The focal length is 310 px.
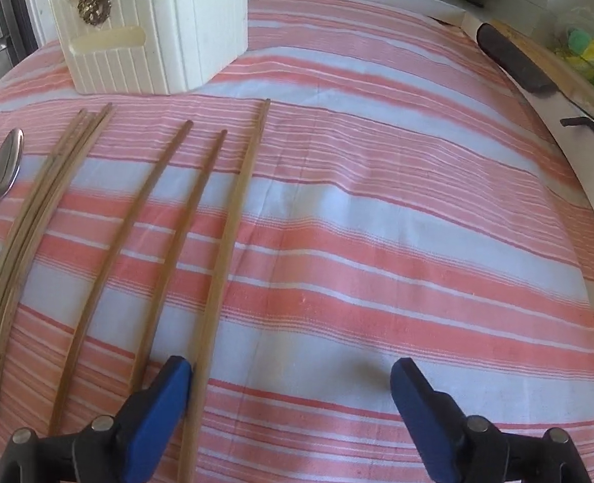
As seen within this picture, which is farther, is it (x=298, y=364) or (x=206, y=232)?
(x=206, y=232)

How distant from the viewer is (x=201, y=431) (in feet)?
0.319

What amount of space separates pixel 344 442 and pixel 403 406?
0.028 metres

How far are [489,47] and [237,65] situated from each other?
1.386 ft

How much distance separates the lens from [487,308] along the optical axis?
136mm

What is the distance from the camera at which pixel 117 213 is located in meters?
0.151

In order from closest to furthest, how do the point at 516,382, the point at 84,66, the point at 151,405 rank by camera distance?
the point at 151,405
the point at 516,382
the point at 84,66

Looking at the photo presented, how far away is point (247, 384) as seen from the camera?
0.109m

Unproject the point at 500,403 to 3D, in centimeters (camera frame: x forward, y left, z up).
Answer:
(10.8, -9.7, -7.3)

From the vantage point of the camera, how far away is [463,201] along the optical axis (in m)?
0.174

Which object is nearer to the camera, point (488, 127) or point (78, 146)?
point (78, 146)

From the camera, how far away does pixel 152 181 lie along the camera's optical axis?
0.538 ft

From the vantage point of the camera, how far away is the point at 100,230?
0.144m

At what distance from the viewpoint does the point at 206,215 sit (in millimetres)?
154

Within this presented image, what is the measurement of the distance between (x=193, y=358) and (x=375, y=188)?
12.9 cm

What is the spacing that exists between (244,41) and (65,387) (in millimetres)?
315

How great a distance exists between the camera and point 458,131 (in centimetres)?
22.1

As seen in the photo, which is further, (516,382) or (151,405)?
(516,382)

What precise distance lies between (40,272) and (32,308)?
21 millimetres

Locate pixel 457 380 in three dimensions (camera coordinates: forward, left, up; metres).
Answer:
(0.115, -0.072, -0.060)

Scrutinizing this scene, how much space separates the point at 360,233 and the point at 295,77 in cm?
16.5

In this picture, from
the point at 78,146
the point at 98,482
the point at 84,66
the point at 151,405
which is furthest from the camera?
the point at 84,66

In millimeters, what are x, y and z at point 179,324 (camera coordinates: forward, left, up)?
(121, 50, -34)
